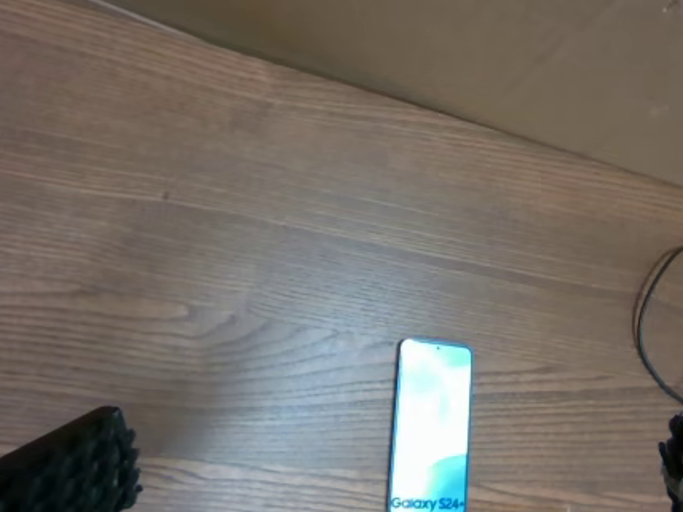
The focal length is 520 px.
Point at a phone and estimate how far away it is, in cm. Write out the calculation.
Position in the image: (428, 487)
Edge pixels: (394, 427), (468, 432)
Apparent size = √((468 − 394)² + (432 − 427)²) = 74 px
Real size ≈ 7.3 cm
Distance = focal length × real size / apparent size = 520 × 7.3 / 74 = 51.3 cm
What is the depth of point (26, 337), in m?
0.398
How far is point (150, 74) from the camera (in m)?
0.477
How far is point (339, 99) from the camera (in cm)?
53.6
